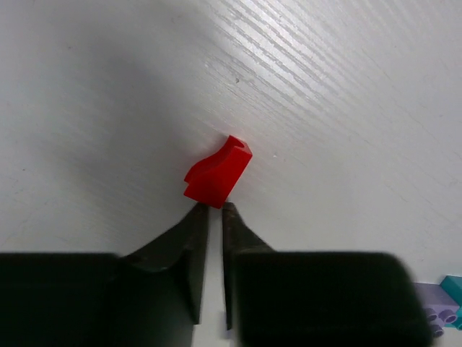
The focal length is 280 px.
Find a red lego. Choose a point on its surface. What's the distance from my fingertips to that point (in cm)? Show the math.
Where the fingertips would meet: at (215, 208), depth ≈ 14.9 cm
Red lego: at (212, 178), depth ≈ 13.2 cm
Ahead = object depth - fingertip depth = 13.2 - 14.9 = -1.7 cm
Right of the fingertips ≈ -0.1 cm
Down from the fingertips ≈ -1.6 cm
Straight-line distance = √(ahead² + right² + down²) = √((-1.7)² + (-0.1)² + (-1.6)²) = 2.3 cm
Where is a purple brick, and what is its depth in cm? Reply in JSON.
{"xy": [440, 306], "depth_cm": 19.0}
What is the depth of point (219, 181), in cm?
13.3
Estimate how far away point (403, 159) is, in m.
0.154
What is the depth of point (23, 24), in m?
0.106
